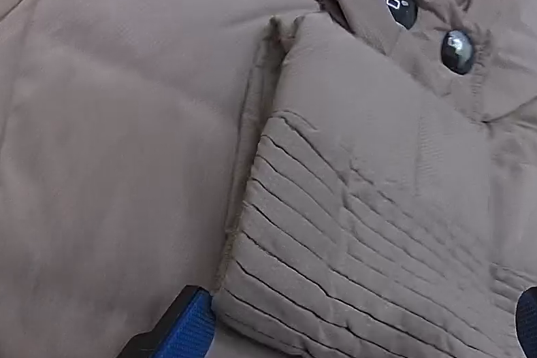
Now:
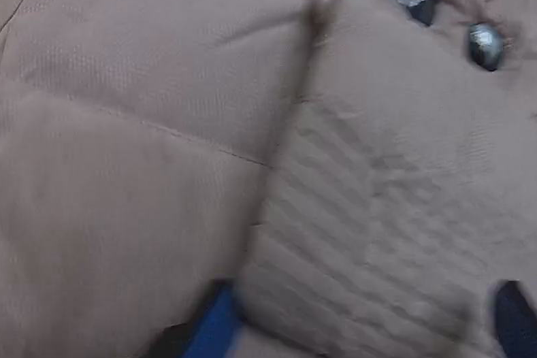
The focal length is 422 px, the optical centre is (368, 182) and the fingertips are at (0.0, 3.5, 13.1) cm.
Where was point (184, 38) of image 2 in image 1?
[198, 15]
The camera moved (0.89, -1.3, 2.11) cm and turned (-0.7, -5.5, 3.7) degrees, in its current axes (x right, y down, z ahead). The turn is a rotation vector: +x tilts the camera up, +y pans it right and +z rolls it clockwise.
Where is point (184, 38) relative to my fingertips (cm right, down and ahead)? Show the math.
Same point in image 1: (198, 15)
Lens distortion: large, but it mostly cancels out here
Without the rotation = (198, 15) rotated by (0.7, 5.5, -3.7) degrees = (233, 25)
Disparity in x = 233 - 184 = 49 px
Pixels from centre = 233 - 368 = -135 px
Depth = (focal length * move right - pixels from centre * move ahead) / disparity = (422 * 0.89 - (-135) * 2.11) / 49 = (375.58 - (-284.85)) / 49 = 660.43 / 49 = 13.5 cm
Right of the camera ~ -6.6 cm
Down from the camera ~ -5.2 cm
From the fingertips = (right, down, depth) - fingertips = (-6.6, -5.2, 13.5) - (0.0, 3.5, 13.1) = (-6.6, -8.7, 0.4) cm
Is that point where the fingertips would close? no
